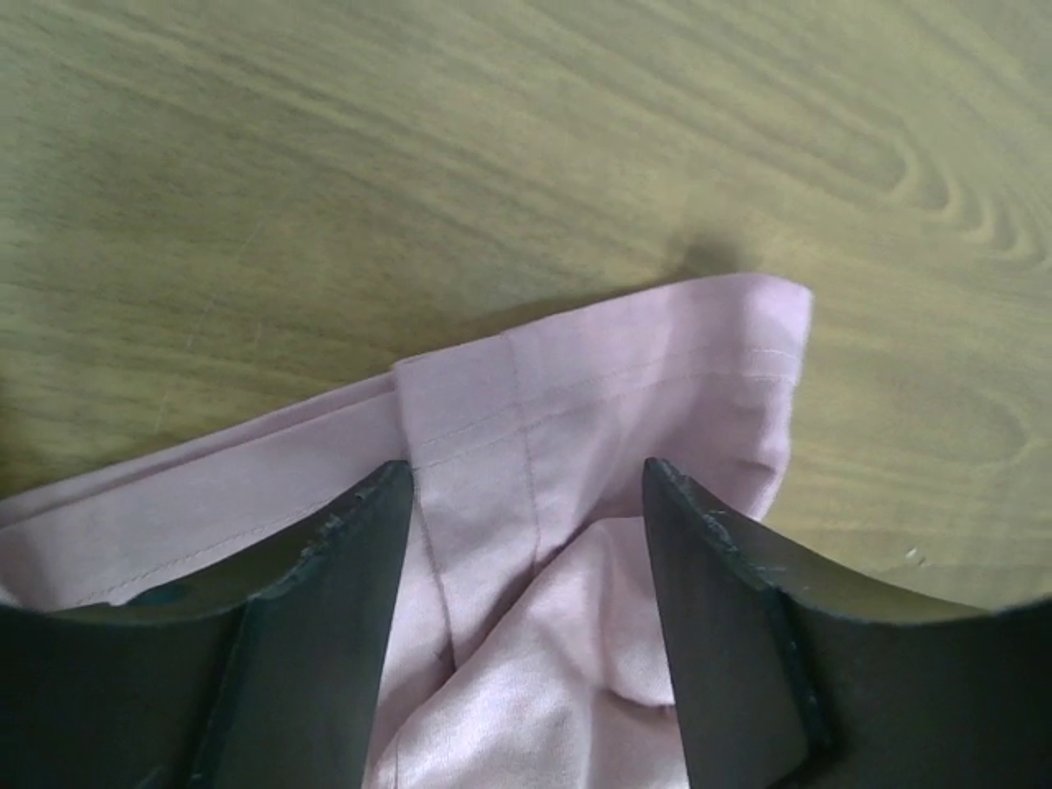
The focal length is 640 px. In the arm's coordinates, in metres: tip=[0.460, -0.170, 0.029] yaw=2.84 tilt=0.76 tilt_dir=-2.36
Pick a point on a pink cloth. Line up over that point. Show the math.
Pink cloth: pixel (528, 673)
Going straight down, the gripper lands at: (506, 453)
Gap right in the image ≈ 0.002 m
Gap up in the image ≈ -0.056 m
Image right, in the arm's axes = (cos(yaw), sin(yaw)) = (cos(2.84), sin(2.84)) = (-0.955, 0.297)
Image up, in the arm's axes = (-sin(yaw), cos(yaw)) = (-0.297, -0.955)
Move = gap right · image right + gap up · image up = 0.002 · (-0.955, 0.297) + (-0.056) · (-0.297, -0.955) = (0.015, 0.054) m
Goal = tip + move = (0.460, -0.170) + (0.015, 0.054) = (0.475, -0.116) m
Length of the move = √(0.015² + 0.054²) = 0.056 m
Lined up before moving (within 0.02 m)? 0.056 ≥ 0.02, so no
